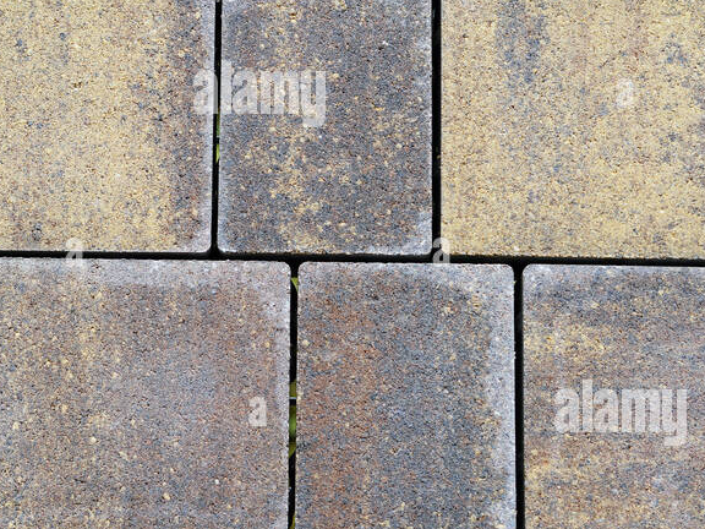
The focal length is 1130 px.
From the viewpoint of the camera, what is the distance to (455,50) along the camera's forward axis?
2261 mm

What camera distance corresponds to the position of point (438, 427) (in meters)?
2.25

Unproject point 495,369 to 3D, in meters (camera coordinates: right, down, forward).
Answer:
(0.27, 0.20, 2.27)

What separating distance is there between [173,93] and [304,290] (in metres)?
0.47

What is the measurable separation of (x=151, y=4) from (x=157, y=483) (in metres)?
0.94

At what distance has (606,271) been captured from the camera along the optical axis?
7.50 ft

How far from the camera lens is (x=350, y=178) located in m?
2.24

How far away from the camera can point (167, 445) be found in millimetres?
2215

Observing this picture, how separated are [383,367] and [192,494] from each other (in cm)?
44

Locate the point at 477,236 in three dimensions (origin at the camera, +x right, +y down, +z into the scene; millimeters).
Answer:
(246, -57, 2266)

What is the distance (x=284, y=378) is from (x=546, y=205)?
620mm

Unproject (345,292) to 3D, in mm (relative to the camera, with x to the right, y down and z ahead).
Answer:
(-15, 52, 2239)

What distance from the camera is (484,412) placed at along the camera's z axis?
7.42 feet

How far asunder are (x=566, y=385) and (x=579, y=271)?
0.73ft

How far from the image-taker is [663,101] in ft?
7.52

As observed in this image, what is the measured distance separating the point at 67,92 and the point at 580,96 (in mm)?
1024

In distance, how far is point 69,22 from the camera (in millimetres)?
2195

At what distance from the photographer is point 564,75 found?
2.28m
